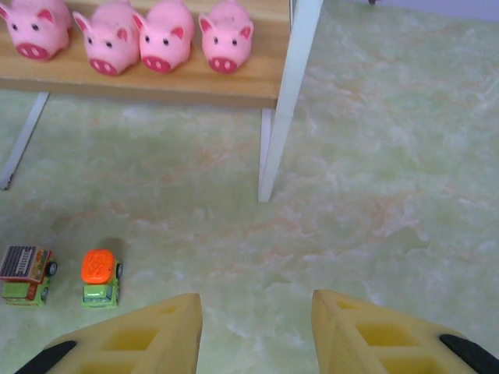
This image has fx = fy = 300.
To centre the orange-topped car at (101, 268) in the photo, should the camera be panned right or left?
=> left
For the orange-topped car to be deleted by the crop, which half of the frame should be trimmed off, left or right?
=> left
